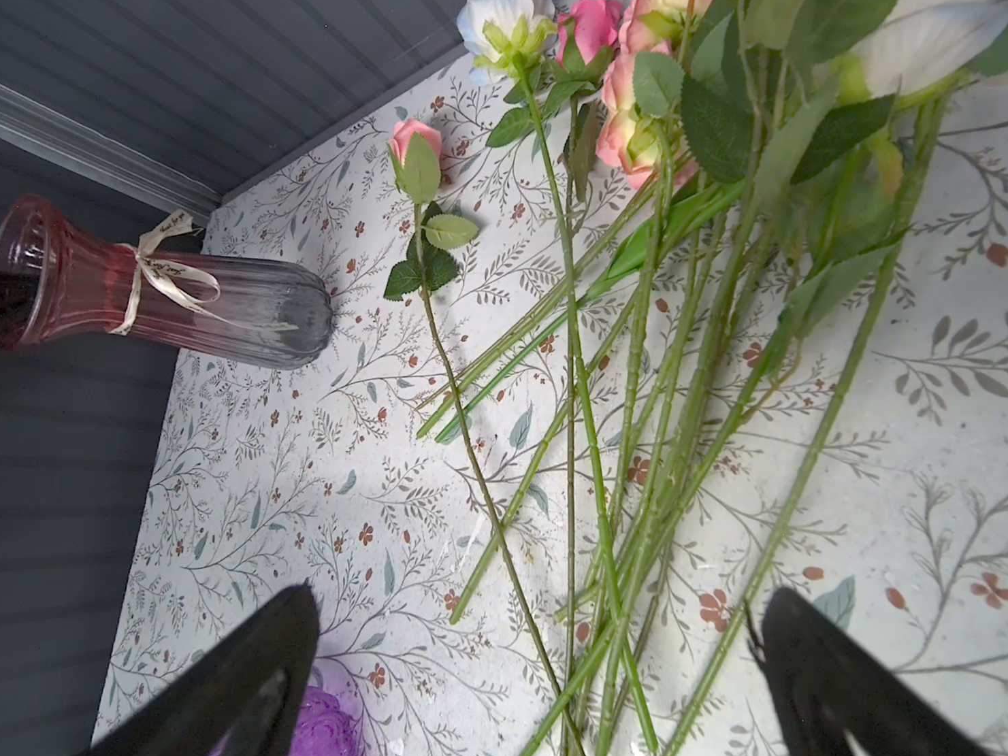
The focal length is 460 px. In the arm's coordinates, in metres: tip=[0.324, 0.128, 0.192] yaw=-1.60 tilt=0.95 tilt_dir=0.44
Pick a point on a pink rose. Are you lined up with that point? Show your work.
Pink rose: at (596, 14)
Where the gripper would land, going straight down: (717, 559)
Offset right in the picture ≈ -0.029 m
Offset up in the picture ≈ 0.338 m
Picture right, in the arm's axes = (cos(yaw), sin(yaw)) = (cos(-1.60), sin(-1.60)) = (-0.029, -1.000)
Picture up, in the arm's axes = (-sin(yaw), cos(yaw)) = (1.000, -0.029)
Move = offset right * picture right + offset up * picture up = -0.029 * (-0.029, -1.000) + 0.338 * (1.000, -0.029) = (0.339, 0.019) m
Goal = tip + move = (0.324, 0.128) + (0.339, 0.019) = (0.663, 0.147) m
Length of the move = sqrt(0.339^2 + 0.019^2) = 0.340 m
Lined up (within 0.02 m)? 0.340 >= 0.02, so no
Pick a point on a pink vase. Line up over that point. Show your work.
Pink vase: at (274, 292)
Where the gripper would land, going straight down: (717, 559)
Offset right in the picture ≈ -0.347 m
Offset up in the picture ≈ 0.206 m
Picture right, in the arm's axes = (cos(yaw), sin(yaw)) = (cos(-1.60), sin(-1.60)) = (-0.029, -1.000)
Picture up, in the arm's axes = (-sin(yaw), cos(yaw)) = (1.000, -0.029)
Move = offset right * picture right + offset up * picture up = -0.347 * (-0.029, -1.000) + 0.206 * (1.000, -0.029) = (0.216, 0.341) m
Goal = tip + move = (0.324, 0.128) + (0.216, 0.341) = (0.540, 0.469) m
Length of the move = sqrt(0.216^2 + 0.341^2) = 0.404 m
Lined up before moving (within 0.02 m)? 0.404 >= 0.02, so no
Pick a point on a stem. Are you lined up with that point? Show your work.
Stem: at (932, 113)
Where the gripper would land, going straight down: (717, 559)
Offset right in the picture ≈ 0.120 m
Offset up in the picture ≈ 0.169 m
Picture right, in the arm's axes = (cos(yaw), sin(yaw)) = (cos(-1.60), sin(-1.60)) = (-0.029, -1.000)
Picture up, in the arm's axes = (-sin(yaw), cos(yaw)) = (1.000, -0.029)
Move = offset right * picture right + offset up * picture up = 0.120 * (-0.029, -1.000) + 0.169 * (1.000, -0.029) = (0.166, -0.125) m
Goal = tip + move = (0.324, 0.128) + (0.166, -0.125) = (0.490, 0.003) m
Length of the move = sqrt(0.166^2 + (-0.125)^2) = 0.208 m
Lined up (within 0.02 m)? 0.208 >= 0.02, so no
